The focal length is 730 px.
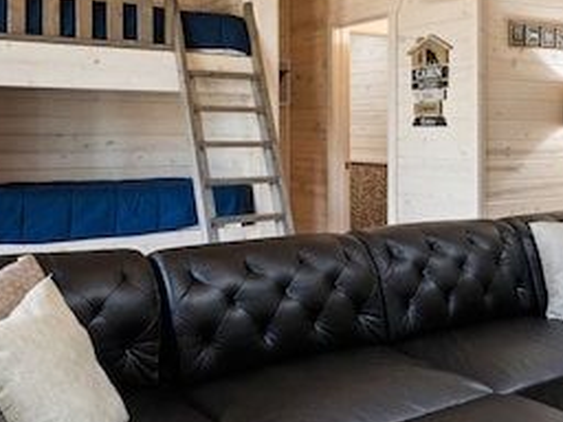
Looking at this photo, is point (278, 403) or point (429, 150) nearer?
point (278, 403)

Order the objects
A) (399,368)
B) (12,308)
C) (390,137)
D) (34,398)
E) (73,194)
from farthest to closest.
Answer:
(390,137), (73,194), (399,368), (12,308), (34,398)

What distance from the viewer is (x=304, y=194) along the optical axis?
22.0 ft

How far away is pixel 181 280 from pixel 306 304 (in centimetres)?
45

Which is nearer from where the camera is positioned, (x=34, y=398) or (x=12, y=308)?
(x=34, y=398)

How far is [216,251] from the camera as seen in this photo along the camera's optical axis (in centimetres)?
258

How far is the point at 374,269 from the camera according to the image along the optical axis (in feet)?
9.11

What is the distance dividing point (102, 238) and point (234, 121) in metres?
1.21

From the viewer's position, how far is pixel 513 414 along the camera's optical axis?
1972 mm

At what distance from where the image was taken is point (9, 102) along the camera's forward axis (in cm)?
565

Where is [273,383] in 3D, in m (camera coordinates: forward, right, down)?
(2.30, -0.02, 0.52)

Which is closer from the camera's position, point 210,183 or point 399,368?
point 399,368

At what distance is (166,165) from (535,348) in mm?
4185

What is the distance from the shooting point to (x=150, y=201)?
4.76 metres

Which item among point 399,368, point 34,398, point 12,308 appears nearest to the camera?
point 34,398

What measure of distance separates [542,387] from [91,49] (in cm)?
329

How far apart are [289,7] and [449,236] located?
4.16 metres

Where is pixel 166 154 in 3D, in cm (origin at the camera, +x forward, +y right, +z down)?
(621, -94, -48)

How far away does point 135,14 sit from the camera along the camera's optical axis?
4.66 meters

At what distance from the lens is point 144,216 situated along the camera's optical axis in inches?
187

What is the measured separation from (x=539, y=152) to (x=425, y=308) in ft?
8.32

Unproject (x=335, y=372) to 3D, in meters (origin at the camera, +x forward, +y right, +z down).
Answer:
(2.36, 0.18, 0.51)

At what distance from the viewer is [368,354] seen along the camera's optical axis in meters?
2.55
